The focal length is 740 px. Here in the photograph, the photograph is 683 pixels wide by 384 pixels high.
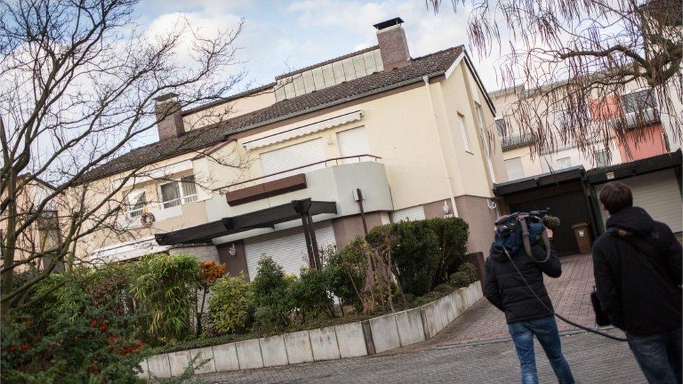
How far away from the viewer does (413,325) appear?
43.1ft

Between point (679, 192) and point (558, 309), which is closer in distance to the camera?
point (558, 309)

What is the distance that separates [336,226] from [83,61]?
13.0m

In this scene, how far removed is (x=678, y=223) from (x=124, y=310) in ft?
74.3

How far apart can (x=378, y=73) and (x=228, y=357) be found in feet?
53.6

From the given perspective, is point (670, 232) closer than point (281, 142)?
Yes

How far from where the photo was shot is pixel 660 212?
1175 inches

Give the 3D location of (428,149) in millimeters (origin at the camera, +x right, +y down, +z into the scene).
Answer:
(2694, -1320, 23000)

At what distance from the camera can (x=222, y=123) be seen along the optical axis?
1177 centimetres

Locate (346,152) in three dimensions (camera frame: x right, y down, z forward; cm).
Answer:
(17, -128, 2430)

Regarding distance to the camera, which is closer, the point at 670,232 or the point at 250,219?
the point at 670,232

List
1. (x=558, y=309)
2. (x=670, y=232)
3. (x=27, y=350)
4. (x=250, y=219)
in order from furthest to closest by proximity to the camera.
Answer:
(x=250, y=219) > (x=558, y=309) > (x=27, y=350) > (x=670, y=232)

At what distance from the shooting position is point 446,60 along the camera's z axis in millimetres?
24453

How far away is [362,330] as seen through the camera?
41.7 feet

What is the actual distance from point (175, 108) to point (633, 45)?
6.31m

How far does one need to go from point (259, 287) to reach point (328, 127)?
11.2 metres

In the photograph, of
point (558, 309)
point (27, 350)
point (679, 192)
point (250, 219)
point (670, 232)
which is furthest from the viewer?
point (679, 192)

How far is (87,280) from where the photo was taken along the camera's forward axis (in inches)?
360

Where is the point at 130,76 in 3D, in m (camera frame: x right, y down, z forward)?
(-2.99, -1.63, 10.53)

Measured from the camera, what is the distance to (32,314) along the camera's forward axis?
42.5 feet

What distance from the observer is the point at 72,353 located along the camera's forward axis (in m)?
6.69

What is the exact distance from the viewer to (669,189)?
29609 mm

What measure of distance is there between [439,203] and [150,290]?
10676mm
